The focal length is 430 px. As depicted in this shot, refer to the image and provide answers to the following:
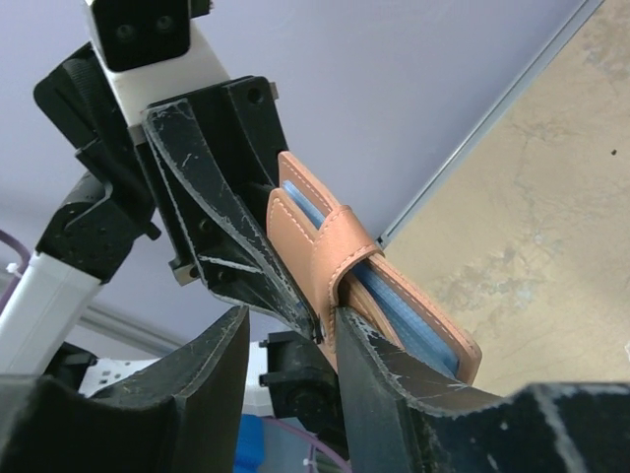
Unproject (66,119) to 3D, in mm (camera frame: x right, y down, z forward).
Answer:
(-158, -74, 263)

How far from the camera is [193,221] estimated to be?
0.211 m

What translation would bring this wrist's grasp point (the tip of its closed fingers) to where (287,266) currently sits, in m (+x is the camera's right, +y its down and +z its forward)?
(-0.003, -0.016, 0.029)

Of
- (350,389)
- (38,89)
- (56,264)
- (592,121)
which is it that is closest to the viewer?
(350,389)

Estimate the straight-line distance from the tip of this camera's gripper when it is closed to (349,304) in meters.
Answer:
0.023

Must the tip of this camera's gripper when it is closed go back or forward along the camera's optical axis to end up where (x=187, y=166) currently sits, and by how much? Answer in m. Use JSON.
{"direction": "forward", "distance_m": 0.042}

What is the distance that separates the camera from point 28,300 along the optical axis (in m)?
0.324

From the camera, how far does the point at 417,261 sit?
57.8 cm

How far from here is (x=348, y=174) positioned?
67.7cm

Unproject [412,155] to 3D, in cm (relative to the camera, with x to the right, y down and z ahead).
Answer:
(15.3, -12.7, 68.1)

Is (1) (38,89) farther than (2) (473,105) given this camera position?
No

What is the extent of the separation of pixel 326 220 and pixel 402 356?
0.058 meters

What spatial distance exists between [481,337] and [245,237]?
337mm

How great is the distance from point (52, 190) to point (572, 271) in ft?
2.150

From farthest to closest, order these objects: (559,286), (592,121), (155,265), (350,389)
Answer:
1. (155,265)
2. (592,121)
3. (559,286)
4. (350,389)

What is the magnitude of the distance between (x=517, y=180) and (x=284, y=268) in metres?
0.412

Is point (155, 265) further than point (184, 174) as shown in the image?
Yes

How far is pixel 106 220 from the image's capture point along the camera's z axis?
0.946 feet

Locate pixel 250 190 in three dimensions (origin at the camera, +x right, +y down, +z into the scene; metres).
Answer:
(-0.032, -0.023, 0.211)

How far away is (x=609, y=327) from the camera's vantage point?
1.133ft

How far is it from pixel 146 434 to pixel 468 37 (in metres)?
0.681

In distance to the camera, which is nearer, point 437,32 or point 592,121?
point 592,121

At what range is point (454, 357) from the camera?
11.7 centimetres

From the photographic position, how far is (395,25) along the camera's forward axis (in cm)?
58.5

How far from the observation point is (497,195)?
20.27 inches

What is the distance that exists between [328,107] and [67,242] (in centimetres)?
42.5

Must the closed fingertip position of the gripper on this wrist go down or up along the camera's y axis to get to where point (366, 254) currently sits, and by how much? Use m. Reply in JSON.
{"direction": "up", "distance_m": 0.023}
